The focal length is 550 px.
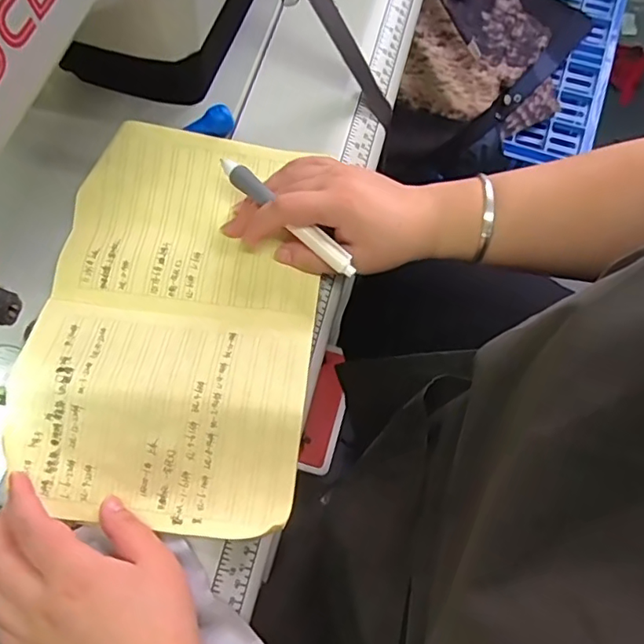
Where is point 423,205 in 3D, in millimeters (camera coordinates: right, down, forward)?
(71, -82, 384)

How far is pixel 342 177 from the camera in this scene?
0.383 m

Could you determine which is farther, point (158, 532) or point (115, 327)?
point (115, 327)

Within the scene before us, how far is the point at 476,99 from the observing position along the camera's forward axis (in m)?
0.807

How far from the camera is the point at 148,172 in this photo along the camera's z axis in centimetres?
42.0

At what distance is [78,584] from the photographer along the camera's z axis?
0.285 m

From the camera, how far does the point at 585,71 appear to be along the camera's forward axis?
35.12 inches

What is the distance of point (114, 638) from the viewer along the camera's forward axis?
0.279 m

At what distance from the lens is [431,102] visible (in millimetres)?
823

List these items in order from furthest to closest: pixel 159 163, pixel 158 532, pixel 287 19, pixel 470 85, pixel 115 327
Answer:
pixel 470 85
pixel 287 19
pixel 159 163
pixel 115 327
pixel 158 532

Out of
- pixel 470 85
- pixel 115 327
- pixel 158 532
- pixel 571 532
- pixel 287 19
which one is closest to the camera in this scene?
pixel 571 532

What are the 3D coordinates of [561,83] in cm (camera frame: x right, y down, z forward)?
(38.4, -38.3, 88.2)

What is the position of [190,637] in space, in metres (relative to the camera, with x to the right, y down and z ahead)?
(-0.071, 0.170, 0.295)

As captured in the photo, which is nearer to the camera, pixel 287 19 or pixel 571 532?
pixel 571 532

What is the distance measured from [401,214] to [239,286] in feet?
0.418

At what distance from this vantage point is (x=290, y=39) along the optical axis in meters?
0.468

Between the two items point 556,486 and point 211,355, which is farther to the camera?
point 211,355

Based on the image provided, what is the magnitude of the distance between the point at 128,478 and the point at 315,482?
694mm

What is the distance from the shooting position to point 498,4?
841mm

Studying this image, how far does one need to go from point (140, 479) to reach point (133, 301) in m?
0.123

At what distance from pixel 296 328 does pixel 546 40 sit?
0.772 m

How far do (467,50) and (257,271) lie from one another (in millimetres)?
600

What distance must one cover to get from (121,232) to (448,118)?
57.5 cm
